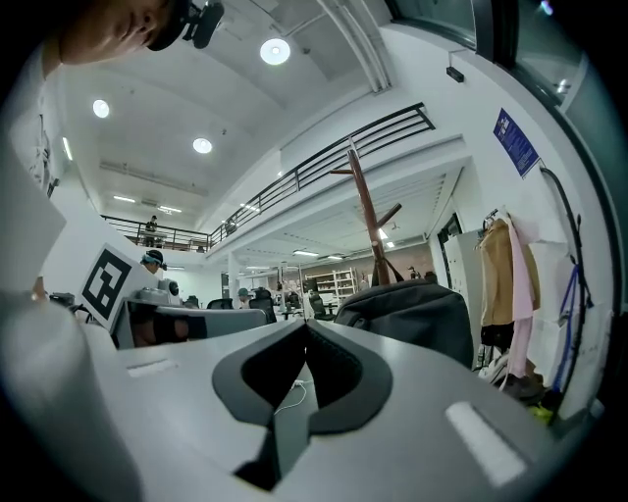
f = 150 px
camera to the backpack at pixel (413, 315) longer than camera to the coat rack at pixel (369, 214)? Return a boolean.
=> false
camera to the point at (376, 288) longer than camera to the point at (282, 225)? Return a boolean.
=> false
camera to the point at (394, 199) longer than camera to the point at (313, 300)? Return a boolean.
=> false
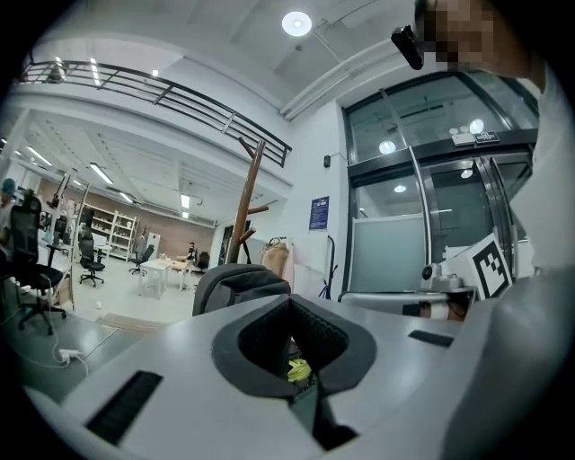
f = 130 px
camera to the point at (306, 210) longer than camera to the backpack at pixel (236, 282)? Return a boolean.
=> true
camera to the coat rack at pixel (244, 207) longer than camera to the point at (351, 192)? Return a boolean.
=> false
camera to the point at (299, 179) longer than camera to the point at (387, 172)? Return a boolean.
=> true
